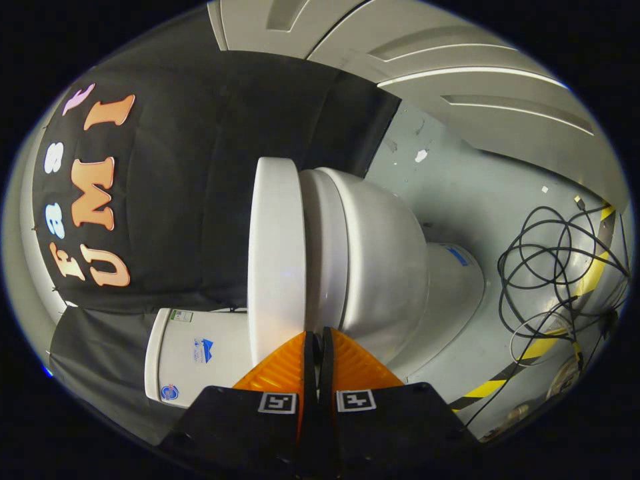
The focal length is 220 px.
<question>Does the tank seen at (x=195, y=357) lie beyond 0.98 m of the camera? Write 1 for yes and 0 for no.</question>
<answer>0</answer>
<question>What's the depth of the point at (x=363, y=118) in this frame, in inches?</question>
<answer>42.0</answer>
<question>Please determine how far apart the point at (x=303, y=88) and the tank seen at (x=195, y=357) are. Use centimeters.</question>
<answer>136.1</answer>
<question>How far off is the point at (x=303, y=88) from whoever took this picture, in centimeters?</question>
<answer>82.4</answer>
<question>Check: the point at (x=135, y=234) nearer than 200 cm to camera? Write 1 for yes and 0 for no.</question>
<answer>1</answer>
